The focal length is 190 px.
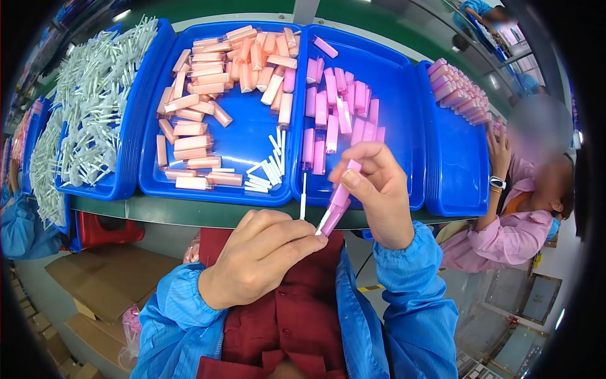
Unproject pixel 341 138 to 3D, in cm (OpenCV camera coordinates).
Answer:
(7.0, -8.0, 27.5)

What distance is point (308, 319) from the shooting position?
0.706 feet

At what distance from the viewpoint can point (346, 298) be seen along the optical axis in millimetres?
243

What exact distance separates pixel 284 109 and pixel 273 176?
10.1 cm

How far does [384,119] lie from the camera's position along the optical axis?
0.348 meters

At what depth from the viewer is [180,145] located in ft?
0.747

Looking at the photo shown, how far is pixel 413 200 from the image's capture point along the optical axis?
1.011ft

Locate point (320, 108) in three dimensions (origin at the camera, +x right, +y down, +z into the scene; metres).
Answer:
(0.038, -0.125, 0.266)

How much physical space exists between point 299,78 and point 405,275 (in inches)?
13.05

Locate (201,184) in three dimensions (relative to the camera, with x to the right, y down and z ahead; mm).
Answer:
(-129, -10, 245)

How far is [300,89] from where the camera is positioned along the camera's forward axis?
254mm

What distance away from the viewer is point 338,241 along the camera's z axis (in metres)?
0.493

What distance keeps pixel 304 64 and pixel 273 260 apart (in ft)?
0.926

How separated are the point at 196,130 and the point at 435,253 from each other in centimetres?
36.8

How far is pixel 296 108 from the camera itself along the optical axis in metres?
0.254

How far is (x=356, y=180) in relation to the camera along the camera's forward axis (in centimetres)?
17.8

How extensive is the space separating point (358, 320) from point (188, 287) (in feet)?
0.712
